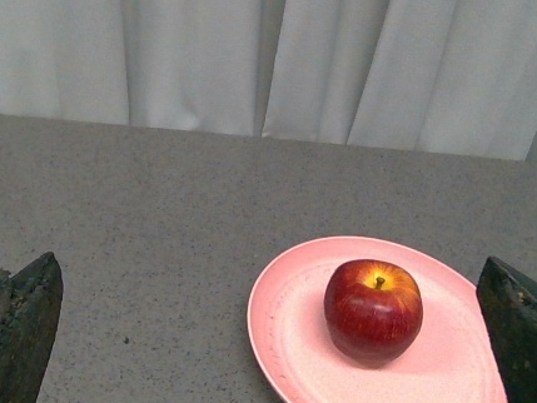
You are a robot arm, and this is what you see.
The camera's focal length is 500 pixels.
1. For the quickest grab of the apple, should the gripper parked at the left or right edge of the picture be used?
right
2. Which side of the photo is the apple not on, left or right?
left
